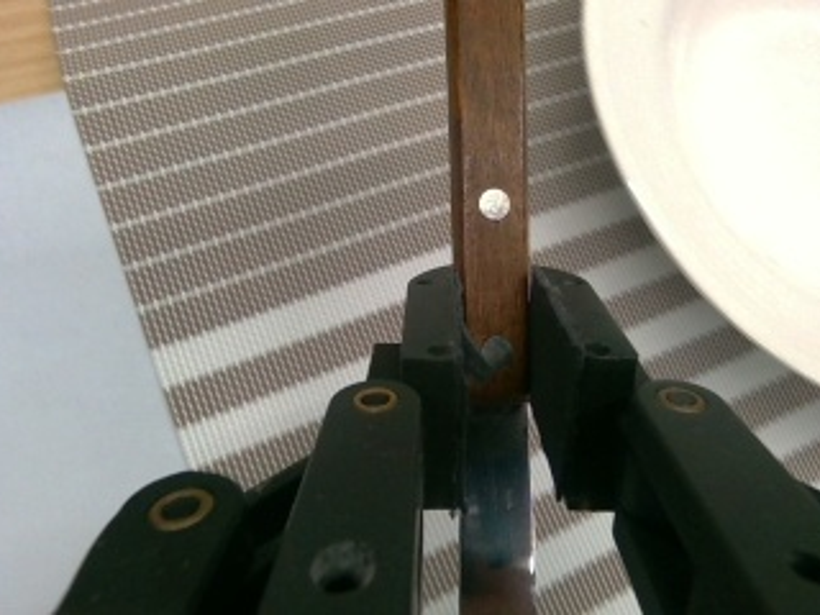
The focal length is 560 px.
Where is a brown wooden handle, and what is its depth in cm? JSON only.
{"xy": [488, 301], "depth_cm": 9.7}
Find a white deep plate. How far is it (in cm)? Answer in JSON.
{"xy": [790, 108], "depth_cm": 20.6}
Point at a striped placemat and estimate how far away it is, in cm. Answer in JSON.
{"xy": [260, 108], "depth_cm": 17.7}
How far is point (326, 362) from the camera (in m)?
0.160
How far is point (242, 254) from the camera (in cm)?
16.4
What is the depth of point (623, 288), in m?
0.182
